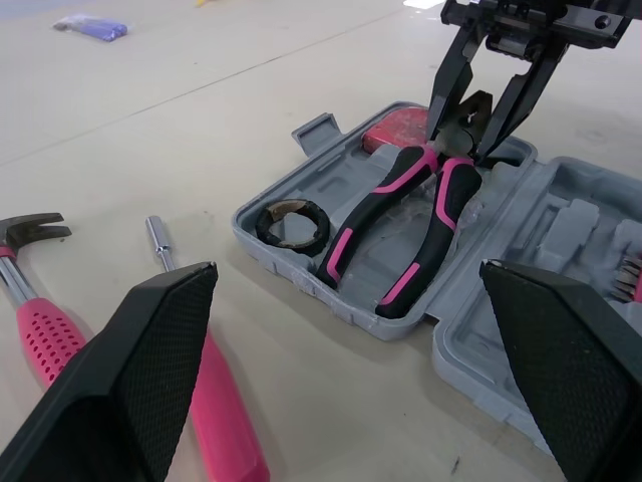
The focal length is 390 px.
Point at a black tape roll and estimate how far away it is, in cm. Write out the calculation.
Pixel: (275, 211)
Edges: (259, 214), (328, 233)
Apparent span = sqrt((328 - 259)^2 + (233 - 214)^2) = 72 px
Physical span ≈ 4.5 cm
Distance = focal length * physical span / apparent span = 390 * 4.5 / 72 = 24.4 cm
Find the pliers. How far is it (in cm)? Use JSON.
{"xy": [462, 130], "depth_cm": 22.7}
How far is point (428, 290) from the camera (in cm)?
19.7
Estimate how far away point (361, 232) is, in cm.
21.9
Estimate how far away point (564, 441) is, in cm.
7.0
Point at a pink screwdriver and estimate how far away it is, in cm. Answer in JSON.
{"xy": [228, 442], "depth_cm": 14.2}
